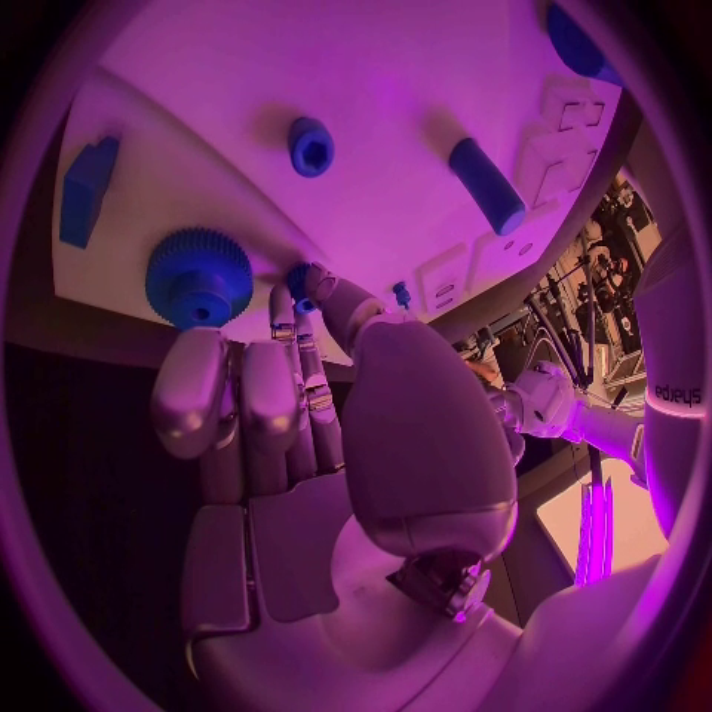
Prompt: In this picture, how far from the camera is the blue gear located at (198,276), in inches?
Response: 3.0 in

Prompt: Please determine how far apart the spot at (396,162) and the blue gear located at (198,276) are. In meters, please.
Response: 0.100 m

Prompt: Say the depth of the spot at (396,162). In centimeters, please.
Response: 6.8 cm

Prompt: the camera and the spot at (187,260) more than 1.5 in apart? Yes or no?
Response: Yes

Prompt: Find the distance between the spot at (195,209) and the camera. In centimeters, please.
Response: 6.3 cm

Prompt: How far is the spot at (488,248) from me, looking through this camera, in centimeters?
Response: 15.8 cm

